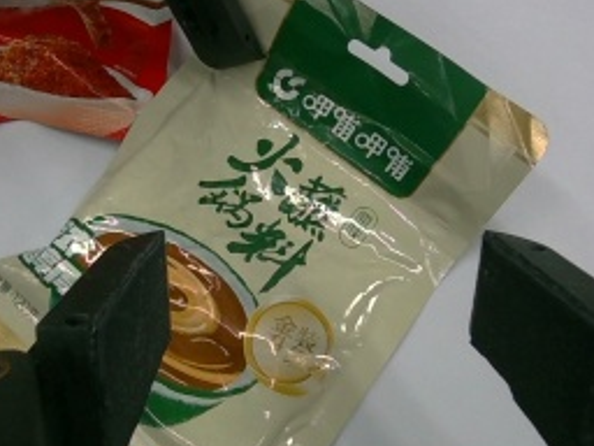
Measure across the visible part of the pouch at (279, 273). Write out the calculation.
Real span: about 11.7 cm
Edge pixels: (116, 156), (391, 354)
Apparent span = sqrt((391 - 116)^2 + (354 - 156)^2) = 339 px
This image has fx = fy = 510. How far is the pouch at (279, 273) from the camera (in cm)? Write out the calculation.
Distance from the camera = focal length * real span / apparent span = 510 * 11.7 / 339 = 17.6 cm
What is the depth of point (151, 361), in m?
0.088
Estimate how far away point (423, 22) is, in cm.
25.3
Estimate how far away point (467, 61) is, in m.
0.240
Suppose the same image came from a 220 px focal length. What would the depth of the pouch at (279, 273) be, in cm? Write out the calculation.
Distance from the camera = focal length * real span / apparent span = 220 * 11.7 / 339 = 7.6 cm
